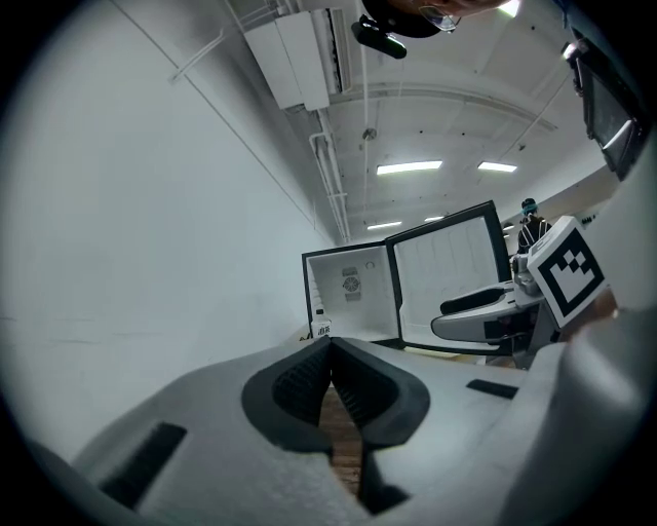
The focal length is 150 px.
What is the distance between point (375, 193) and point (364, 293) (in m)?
4.325

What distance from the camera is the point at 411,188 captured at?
4.169 metres

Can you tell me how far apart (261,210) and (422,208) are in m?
5.876

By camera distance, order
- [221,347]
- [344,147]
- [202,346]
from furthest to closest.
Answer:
[344,147]
[221,347]
[202,346]

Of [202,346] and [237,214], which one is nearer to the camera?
[202,346]

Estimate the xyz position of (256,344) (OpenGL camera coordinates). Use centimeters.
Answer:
(-43.8, -49.2, -81.2)

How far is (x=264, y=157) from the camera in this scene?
48.40 inches

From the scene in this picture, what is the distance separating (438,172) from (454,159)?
55.5 cm

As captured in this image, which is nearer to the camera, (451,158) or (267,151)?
(267,151)

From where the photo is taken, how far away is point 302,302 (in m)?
1.671

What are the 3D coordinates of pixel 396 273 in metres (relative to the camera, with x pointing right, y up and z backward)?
(0.268, -0.046, -0.589)

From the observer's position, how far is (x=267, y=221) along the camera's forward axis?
1215mm

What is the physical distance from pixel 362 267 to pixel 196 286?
0.831 m

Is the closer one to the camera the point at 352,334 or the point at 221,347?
the point at 221,347

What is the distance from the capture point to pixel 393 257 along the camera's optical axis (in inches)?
23.57

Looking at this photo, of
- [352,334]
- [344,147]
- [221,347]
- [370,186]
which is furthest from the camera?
[370,186]

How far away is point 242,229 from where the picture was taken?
894 millimetres

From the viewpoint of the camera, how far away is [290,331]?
1249 mm

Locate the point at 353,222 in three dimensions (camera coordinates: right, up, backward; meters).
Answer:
(0.869, 1.447, -5.463)

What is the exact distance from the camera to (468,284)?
0.379 meters

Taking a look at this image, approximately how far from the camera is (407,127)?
228.3cm

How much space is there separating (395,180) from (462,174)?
2176mm

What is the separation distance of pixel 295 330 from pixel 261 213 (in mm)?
1064
